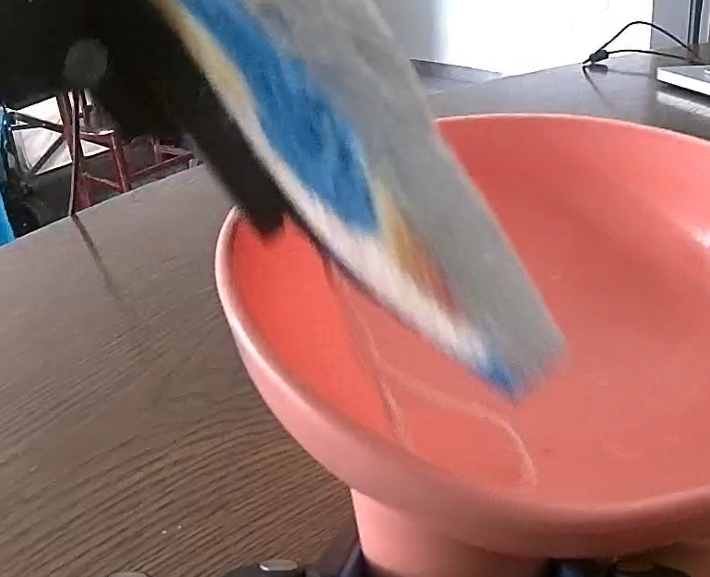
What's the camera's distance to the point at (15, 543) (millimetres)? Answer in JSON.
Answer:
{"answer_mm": 175}
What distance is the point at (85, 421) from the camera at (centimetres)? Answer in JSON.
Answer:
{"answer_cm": 22.4}
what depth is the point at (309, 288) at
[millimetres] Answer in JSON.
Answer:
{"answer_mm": 151}
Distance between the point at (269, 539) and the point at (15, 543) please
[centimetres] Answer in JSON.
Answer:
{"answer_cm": 7.9}
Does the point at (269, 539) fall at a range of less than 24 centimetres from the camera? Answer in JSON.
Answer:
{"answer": true}
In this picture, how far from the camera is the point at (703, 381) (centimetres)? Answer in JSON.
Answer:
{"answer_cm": 13.3}
